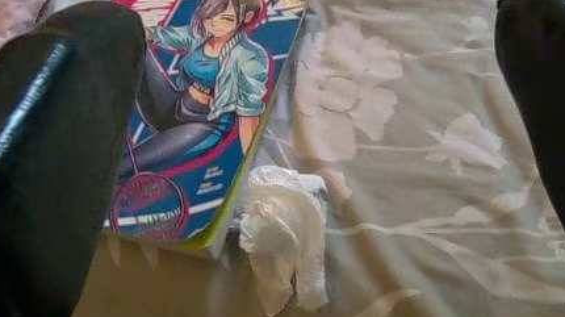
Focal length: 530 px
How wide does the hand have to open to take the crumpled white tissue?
4.5 cm
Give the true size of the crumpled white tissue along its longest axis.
7.4 cm
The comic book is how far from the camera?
32.3 cm
